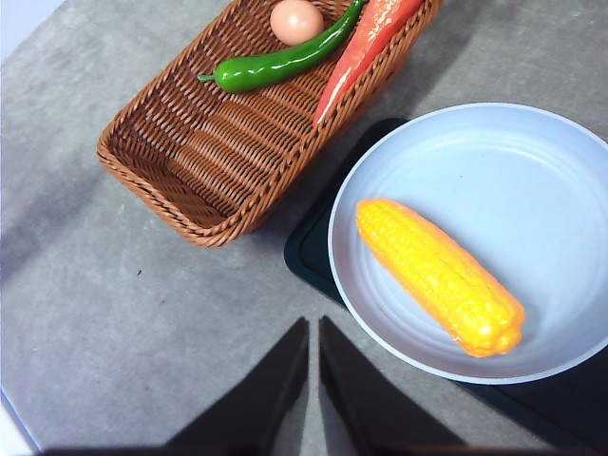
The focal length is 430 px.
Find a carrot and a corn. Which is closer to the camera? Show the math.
Carrot: pixel (366, 52), depth ~ 34.8 cm
Corn: pixel (442, 275), depth ~ 25.6 cm
Compare the depths: 25.6 < 34.8
Closer to the camera: corn
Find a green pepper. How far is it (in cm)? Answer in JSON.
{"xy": [280, 62], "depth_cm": 40.2}
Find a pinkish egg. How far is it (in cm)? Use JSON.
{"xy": [296, 21], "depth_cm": 41.5}
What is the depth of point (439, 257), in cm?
26.2
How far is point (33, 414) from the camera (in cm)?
35.4
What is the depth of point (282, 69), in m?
0.405
